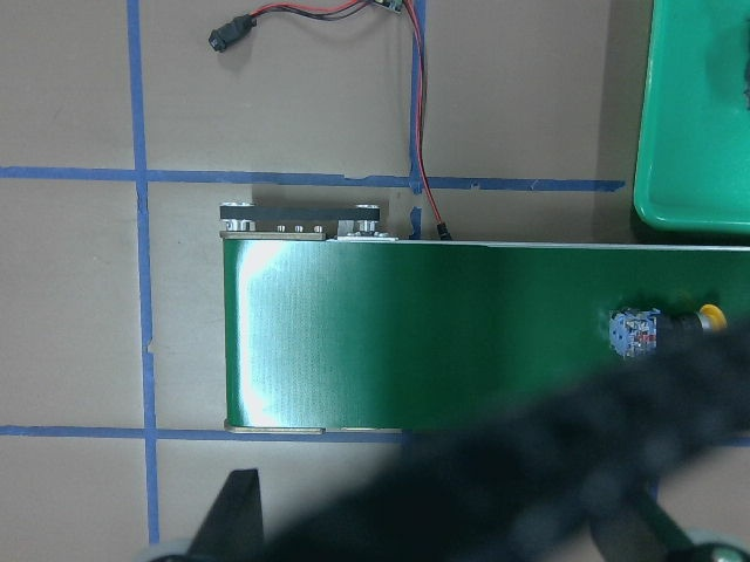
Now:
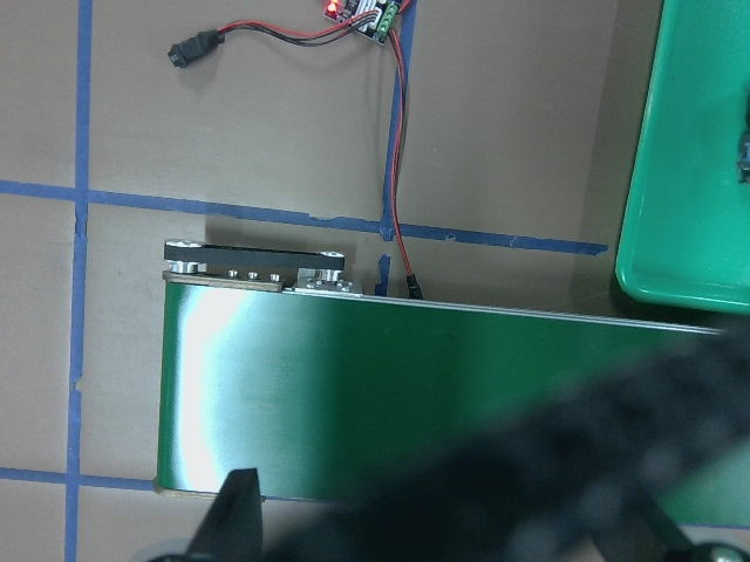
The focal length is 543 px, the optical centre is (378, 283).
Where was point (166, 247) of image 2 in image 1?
[222, 208]
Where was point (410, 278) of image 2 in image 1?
[440, 226]
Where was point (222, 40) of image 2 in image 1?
[254, 23]
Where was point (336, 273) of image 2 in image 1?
[373, 223]
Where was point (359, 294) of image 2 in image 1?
[394, 238]
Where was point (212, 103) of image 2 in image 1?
[249, 82]
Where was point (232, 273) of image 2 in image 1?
[281, 228]
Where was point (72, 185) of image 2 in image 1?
[132, 167]
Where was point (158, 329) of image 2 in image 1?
[217, 291]
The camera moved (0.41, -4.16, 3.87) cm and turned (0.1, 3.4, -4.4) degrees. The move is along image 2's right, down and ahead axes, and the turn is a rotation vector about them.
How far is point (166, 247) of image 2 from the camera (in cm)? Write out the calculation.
In image 1: (222, 208)
Lens distortion: small
Without the rotation = (222, 208) rotated by (-0.1, -3.4, 4.4) degrees = (193, 194)
Shift in y = 194 - 247 = -53 px
Pixels from centre = 194 - 283 = -89 px
Depth = (focal length * move down - pixels from centre * move ahead) / shift = (543 * (-4.16) - (-89) * 3.87) / (-53) = (-2258.88 - (-344.43)) / (-53) = -1914.45 / (-53) = 36.1 cm
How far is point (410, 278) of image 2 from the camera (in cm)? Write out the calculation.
In image 1: (440, 226)
Lens distortion: small
Without the rotation = (440, 226) rotated by (-0.1, -3.4, 4.4) degrees = (412, 231)
Shift in y = 231 - 278 = -47 px
Pixels from centre = 231 - 283 = -52 px
Depth = (focal length * move down - pixels from centre * move ahead) / shift = (543 * (-4.16) - (-52) * 3.87) / (-47) = (-2258.88 - (-201.24)) / (-47) = -2057.64 / (-47) = 43.8 cm
